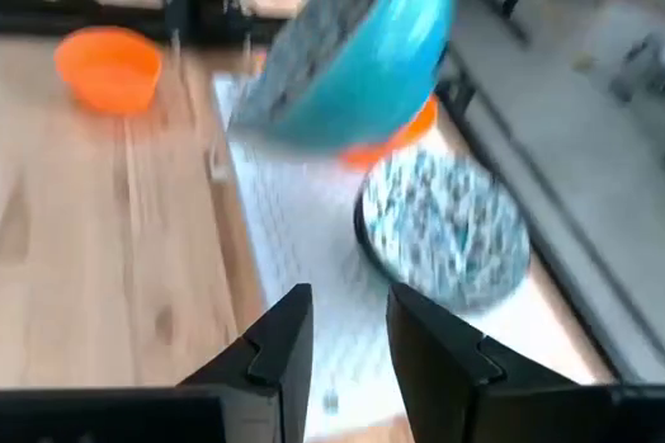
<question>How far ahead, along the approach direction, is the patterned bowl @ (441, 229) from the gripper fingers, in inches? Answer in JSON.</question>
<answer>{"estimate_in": 6.8}</answer>
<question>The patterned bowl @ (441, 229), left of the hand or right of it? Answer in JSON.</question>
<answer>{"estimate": "right"}</answer>
